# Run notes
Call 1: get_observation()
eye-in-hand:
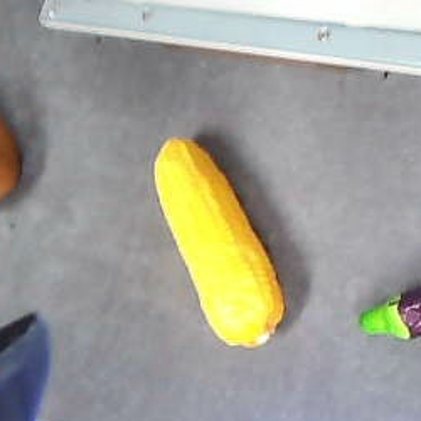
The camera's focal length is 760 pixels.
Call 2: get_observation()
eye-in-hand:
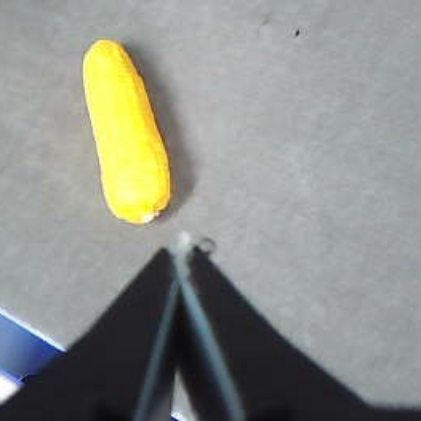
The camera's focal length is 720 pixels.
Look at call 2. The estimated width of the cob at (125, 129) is 0.044 m.
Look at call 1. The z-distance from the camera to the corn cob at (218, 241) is 0.417 m.
